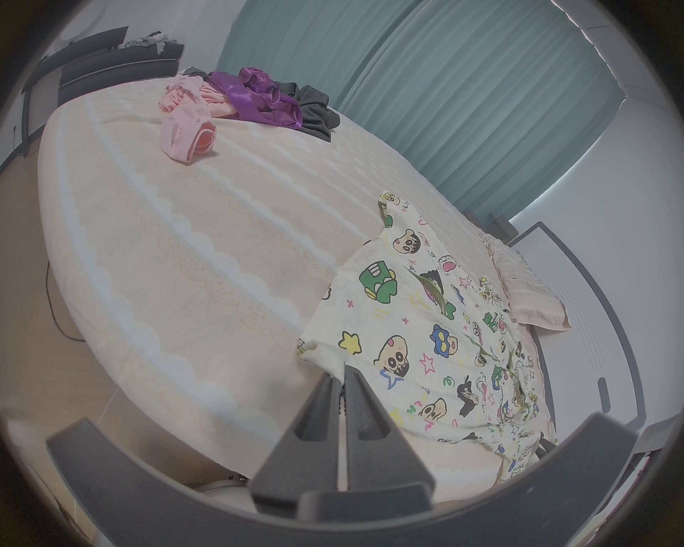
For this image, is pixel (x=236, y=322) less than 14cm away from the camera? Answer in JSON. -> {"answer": true}
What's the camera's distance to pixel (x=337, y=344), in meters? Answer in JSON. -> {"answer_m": 0.13}
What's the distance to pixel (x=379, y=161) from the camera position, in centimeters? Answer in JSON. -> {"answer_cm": 59}
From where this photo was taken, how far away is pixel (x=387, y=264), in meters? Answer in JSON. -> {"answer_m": 0.21}
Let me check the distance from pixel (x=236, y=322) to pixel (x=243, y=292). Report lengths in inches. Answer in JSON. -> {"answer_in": 1}
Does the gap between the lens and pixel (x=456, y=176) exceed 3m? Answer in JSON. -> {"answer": false}
